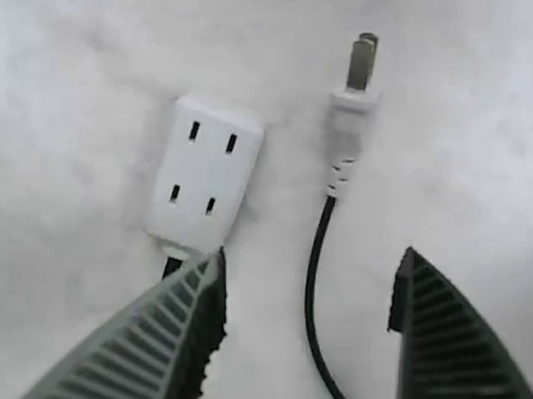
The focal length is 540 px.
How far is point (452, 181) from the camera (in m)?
0.190
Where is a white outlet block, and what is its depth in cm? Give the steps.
Position in the image: (207, 172)
Edge pixels: (157, 171), (244, 193)
Size in pixels = √((244 − 157)² + (193 − 171)²) = 90 px
Physical size ≈ 2.9 cm
Depth = focal length × physical size ÷ size in pixels = 540 × 2.9 ÷ 90 = 17.4 cm
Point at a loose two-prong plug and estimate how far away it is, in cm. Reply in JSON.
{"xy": [354, 100], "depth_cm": 18.4}
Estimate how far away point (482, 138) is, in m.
0.186
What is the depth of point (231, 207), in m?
0.181
